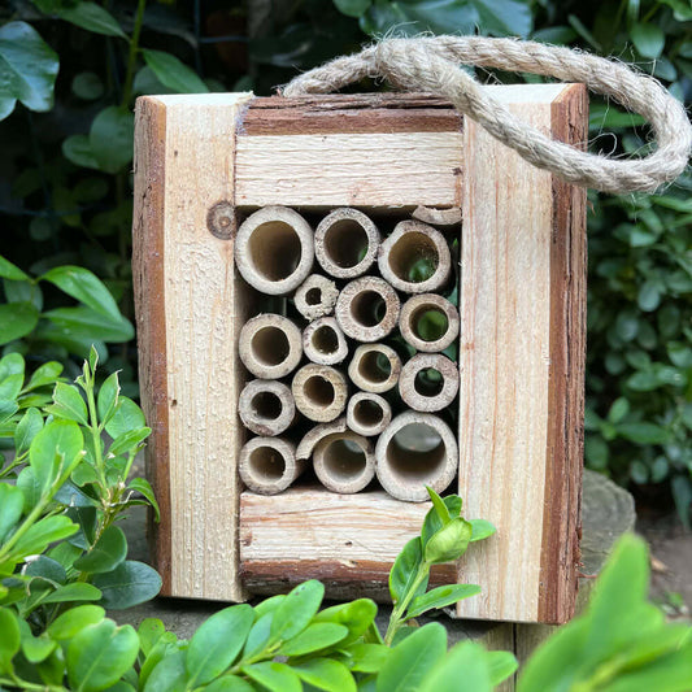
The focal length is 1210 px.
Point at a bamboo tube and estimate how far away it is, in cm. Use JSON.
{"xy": [416, 456], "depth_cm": 43.9}
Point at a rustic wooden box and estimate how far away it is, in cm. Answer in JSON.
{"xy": [492, 338], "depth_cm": 38.1}
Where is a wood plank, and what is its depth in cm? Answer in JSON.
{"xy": [521, 369], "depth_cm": 38.0}
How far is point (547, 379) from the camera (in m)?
0.38
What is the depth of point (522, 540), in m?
0.38
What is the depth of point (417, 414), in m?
0.39
